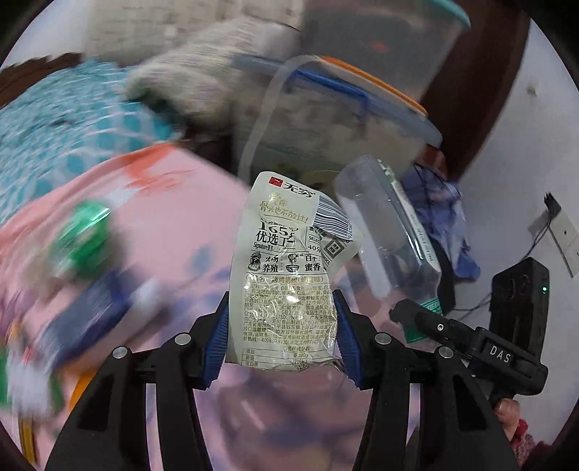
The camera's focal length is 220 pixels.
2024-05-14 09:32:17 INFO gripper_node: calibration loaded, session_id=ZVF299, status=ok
Question: how far past the crumpled snack wrapper seen at column 286, row 261 is the pink bedsheet seen at column 174, row 232, depth-wise
Answer: 13.7 cm

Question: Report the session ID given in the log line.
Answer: The session ID is ZVF299.

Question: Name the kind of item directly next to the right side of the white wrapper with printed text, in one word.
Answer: Bottle

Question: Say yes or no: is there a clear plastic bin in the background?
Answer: Yes, there is a clear plastic bin in the background.

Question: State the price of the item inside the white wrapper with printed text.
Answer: I can't tell its price from the photo.

Question: camera to the empty plastic bottle seen at column 384, row 232 distance pls
Answer: 18.6 cm

